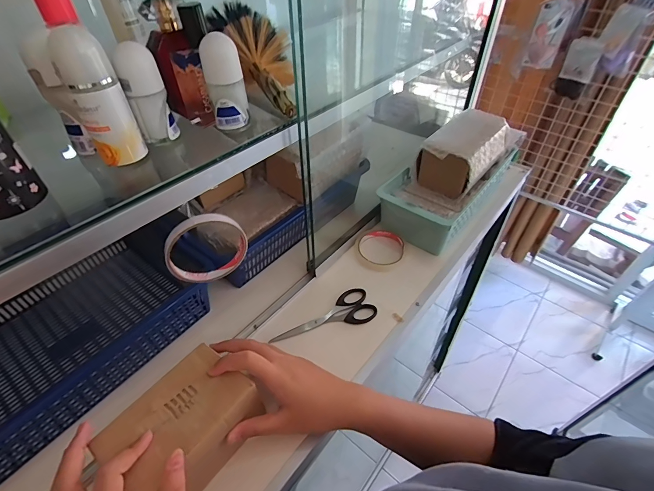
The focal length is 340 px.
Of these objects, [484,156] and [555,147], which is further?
[555,147]

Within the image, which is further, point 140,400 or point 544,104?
point 544,104

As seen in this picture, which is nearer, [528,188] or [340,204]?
[340,204]

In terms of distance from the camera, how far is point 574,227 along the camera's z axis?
1992 millimetres

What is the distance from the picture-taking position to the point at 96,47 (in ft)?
0.89

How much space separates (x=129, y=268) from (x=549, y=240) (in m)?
2.71

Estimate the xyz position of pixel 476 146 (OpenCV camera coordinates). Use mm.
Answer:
(237, -157, 541)

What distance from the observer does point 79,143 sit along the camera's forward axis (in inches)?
12.66

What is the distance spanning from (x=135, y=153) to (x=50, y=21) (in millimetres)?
125

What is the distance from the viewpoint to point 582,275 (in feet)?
6.71

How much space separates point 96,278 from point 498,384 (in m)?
1.62

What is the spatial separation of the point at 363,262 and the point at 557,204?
148.6 centimetres

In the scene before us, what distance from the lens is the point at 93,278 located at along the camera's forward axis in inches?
21.74

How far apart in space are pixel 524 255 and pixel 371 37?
1446mm

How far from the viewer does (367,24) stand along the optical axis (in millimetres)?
1469

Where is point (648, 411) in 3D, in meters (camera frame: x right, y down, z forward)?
(0.871, 0.451, 0.926)

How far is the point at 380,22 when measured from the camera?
4.765ft

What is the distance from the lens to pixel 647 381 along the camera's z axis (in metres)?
0.92

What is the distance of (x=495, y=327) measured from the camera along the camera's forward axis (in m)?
1.72

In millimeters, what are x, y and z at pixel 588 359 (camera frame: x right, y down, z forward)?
(1237, 539, 1618)

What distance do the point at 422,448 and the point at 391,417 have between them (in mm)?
65

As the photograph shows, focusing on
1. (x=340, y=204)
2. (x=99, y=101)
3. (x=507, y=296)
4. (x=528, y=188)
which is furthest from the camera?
(x=507, y=296)

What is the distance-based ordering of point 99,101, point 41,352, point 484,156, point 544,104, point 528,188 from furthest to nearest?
point 528,188 → point 544,104 → point 484,156 → point 41,352 → point 99,101
